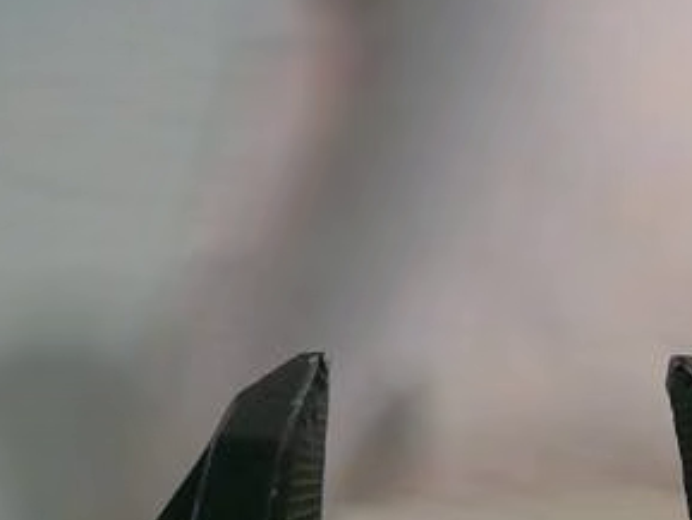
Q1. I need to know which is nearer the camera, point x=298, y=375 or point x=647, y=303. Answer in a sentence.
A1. Between point x=298, y=375 and point x=647, y=303, the one more in the foreground is point x=298, y=375.

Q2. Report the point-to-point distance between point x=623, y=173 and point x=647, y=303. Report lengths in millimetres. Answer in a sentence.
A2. The distance of point x=623, y=173 from point x=647, y=303 is about 30 mm.

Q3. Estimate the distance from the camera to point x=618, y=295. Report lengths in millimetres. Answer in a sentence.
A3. The distance between the camera and point x=618, y=295 comes out to 221 mm.

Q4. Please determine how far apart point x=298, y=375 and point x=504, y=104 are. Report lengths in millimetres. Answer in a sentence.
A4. The estimated distance from point x=504, y=104 to point x=298, y=375 is 154 mm.

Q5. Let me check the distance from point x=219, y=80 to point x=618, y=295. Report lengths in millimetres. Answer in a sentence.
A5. The vector from point x=219, y=80 to point x=618, y=295 has a length of 238 mm.

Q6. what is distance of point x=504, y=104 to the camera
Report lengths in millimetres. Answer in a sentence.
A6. From where the picture was taken, point x=504, y=104 is about 244 mm away.

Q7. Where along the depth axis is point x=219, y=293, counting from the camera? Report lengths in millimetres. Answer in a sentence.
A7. The camera sees point x=219, y=293 at a depth of 360 mm.

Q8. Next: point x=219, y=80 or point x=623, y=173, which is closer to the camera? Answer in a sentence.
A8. Looking at point x=219, y=80 and point x=623, y=173, the camera sits closer to point x=623, y=173.

